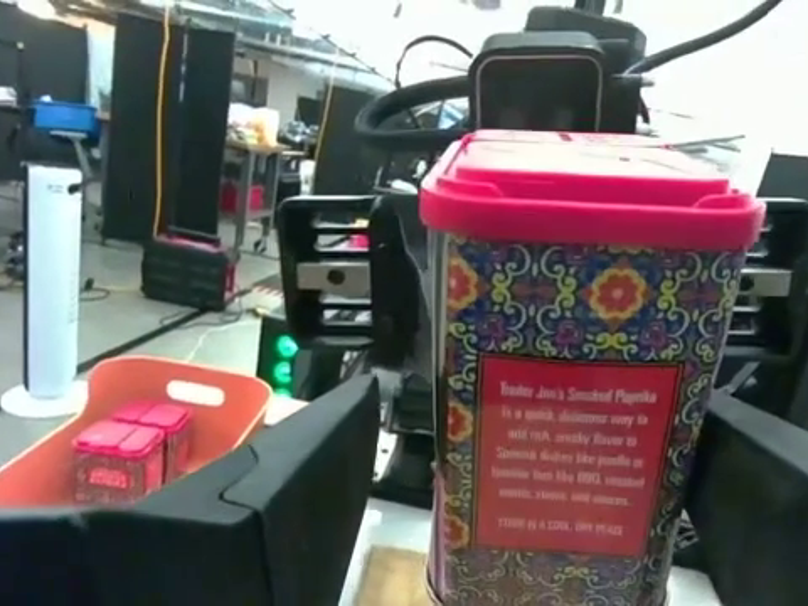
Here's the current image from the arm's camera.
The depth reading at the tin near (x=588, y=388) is eighty millimetres.
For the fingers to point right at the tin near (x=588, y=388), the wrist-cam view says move up.
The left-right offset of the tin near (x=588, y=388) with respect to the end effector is seven millimetres right.
